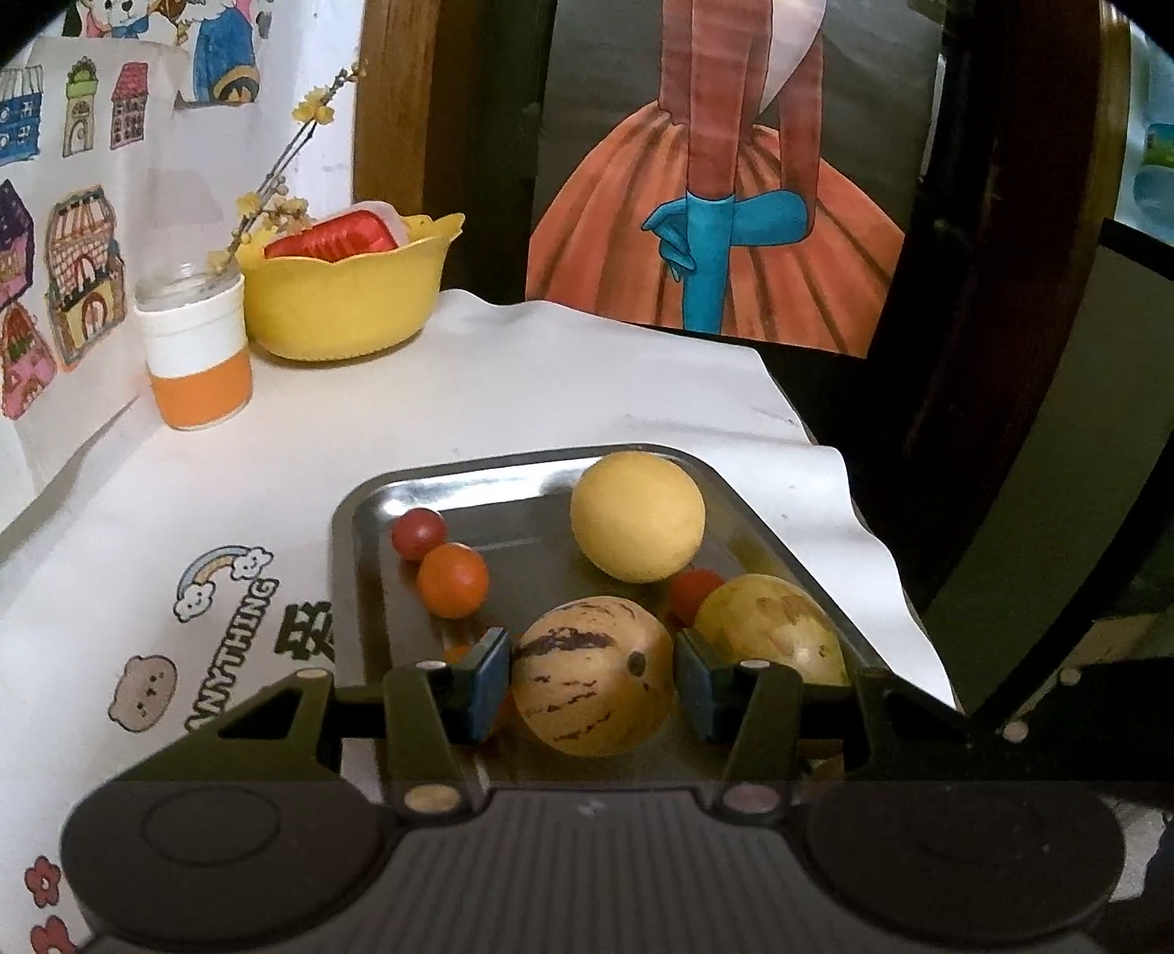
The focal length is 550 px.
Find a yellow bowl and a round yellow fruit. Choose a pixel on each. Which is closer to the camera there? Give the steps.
Yellow bowl: at (344, 301), depth ~ 33.8 cm
Round yellow fruit: at (636, 517), depth ~ 21.9 cm
Comparison: 21.9 < 33.8
Closer to the camera: round yellow fruit
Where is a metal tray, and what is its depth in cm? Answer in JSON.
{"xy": [344, 529], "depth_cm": 23.4}
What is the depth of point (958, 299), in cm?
74.7
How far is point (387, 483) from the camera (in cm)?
26.2
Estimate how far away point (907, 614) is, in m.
0.25
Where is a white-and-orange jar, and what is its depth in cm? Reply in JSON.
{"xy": [195, 352], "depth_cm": 27.2}
